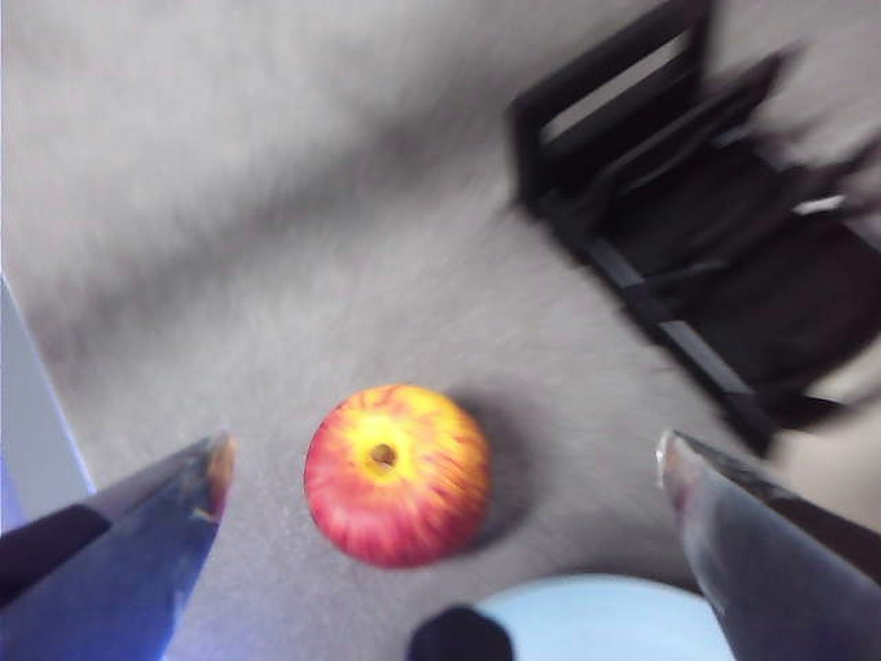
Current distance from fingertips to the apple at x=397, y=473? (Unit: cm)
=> ~9.3 centimetres
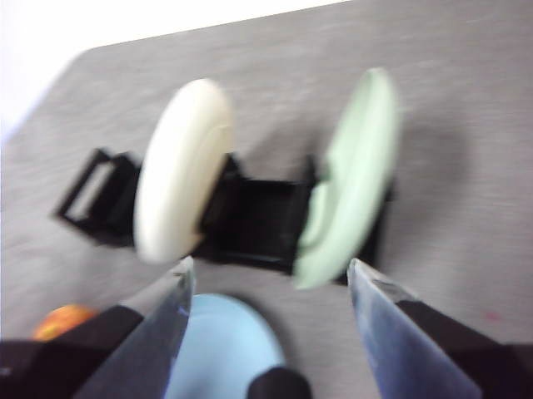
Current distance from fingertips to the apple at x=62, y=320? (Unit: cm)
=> ~35.2 centimetres
